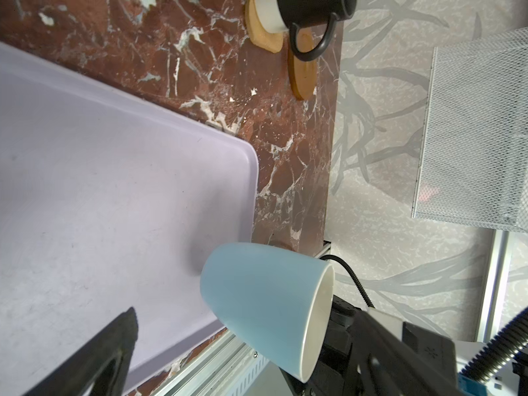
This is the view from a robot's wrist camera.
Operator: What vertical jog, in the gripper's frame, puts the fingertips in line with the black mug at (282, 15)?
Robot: 0.15 m up
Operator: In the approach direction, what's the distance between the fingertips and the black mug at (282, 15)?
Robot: 0.27 m
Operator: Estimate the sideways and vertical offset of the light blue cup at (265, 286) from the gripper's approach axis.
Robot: 0.02 m right and 0.04 m down
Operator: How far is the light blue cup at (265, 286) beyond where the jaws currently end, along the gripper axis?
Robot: 0.06 m
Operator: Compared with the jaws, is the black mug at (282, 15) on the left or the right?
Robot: right
